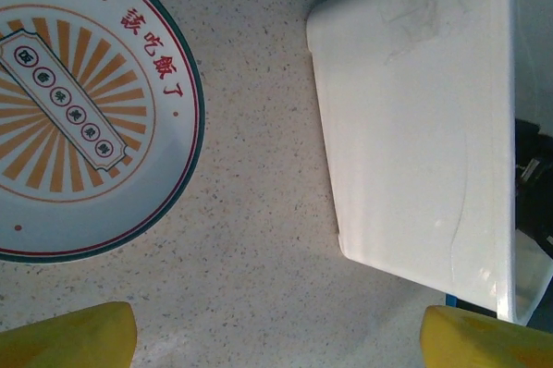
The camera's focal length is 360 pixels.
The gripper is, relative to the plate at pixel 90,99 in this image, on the right.
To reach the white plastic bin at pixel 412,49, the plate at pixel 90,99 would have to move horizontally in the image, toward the right.
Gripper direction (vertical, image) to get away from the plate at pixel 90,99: down.
